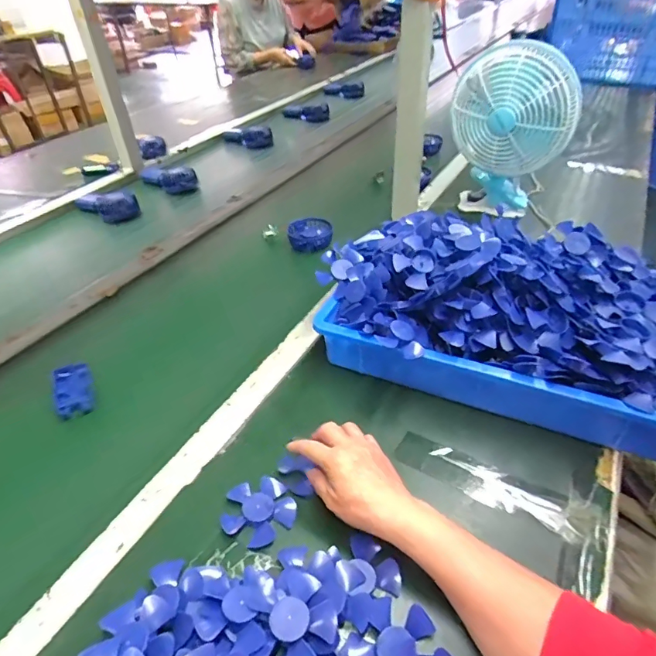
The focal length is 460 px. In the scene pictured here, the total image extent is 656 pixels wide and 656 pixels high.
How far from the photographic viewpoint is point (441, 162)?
3.834ft

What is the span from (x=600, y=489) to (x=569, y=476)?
30mm

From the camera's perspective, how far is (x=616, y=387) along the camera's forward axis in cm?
45.9

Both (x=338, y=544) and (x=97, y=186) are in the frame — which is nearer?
(x=338, y=544)

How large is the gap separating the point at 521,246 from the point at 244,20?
1.888m

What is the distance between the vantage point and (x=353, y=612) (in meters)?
0.379

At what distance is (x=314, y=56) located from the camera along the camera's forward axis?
6.625 feet

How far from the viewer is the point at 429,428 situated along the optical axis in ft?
1.765

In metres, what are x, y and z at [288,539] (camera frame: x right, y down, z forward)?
(-0.038, 0.205, 0.442)

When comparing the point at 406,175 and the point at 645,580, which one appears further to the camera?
the point at 406,175

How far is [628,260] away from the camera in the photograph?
0.587 metres

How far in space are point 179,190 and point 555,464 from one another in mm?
989

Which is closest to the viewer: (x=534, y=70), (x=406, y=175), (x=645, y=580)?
(x=645, y=580)

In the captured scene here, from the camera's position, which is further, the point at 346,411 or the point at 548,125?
the point at 548,125

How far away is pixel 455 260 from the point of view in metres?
0.574

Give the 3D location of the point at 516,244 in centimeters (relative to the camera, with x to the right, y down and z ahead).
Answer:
(23.7, -10.6, 57.5)

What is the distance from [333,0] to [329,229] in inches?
71.94

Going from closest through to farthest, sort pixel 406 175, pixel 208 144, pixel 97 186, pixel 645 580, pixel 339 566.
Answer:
pixel 339 566 < pixel 645 580 < pixel 406 175 < pixel 97 186 < pixel 208 144

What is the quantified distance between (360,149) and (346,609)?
3.291 feet

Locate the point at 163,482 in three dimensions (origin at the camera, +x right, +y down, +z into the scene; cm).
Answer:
(-17.7, 16.6, 49.2)

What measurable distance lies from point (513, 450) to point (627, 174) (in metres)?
0.719

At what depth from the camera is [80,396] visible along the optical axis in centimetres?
59.4

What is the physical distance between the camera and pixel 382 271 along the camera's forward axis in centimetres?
60.7
